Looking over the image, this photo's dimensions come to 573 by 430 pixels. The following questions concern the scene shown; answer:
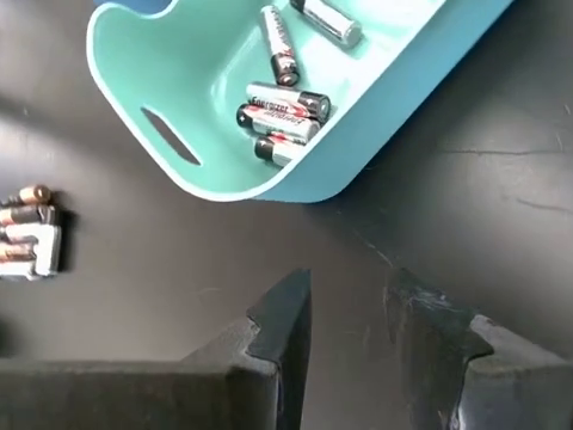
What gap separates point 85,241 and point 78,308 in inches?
1.92

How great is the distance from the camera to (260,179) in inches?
8.08

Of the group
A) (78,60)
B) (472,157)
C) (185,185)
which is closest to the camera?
(185,185)

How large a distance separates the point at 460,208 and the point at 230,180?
0.11 meters

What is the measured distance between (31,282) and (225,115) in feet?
0.71

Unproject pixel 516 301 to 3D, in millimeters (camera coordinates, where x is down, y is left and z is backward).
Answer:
(37, -98, -160)

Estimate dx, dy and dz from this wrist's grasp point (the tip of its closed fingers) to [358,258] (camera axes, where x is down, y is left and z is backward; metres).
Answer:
(0.003, -0.020, -0.087)

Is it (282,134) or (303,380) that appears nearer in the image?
(303,380)

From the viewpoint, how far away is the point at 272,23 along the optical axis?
0.23 metres

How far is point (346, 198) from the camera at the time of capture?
0.669 ft

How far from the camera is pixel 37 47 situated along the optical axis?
14.77 inches

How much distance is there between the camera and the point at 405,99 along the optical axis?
0.527 ft

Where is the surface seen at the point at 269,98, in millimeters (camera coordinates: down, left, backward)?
(-65, 10, -220)

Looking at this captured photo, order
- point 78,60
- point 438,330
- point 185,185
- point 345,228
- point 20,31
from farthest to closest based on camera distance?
point 20,31, point 78,60, point 345,228, point 185,185, point 438,330

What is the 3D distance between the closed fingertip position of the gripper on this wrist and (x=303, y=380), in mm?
31

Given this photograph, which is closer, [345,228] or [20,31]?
[345,228]

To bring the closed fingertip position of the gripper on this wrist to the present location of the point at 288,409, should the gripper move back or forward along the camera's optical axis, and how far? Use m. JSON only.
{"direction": "back", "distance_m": 0.038}

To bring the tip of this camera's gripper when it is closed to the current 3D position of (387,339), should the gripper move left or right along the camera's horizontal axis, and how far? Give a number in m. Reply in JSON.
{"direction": "right", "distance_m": 0.032}

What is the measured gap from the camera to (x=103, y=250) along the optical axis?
0.29 metres

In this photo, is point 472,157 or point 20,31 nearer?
point 472,157

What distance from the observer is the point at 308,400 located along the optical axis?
0.20 metres

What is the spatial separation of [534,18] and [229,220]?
188 millimetres

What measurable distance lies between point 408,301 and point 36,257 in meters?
0.31

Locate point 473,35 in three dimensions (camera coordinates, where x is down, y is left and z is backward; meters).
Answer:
(-0.080, -0.083, -0.167)

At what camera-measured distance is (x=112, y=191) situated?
0.955ft

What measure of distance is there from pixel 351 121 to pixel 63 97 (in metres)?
0.30

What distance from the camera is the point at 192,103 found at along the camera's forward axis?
234 millimetres
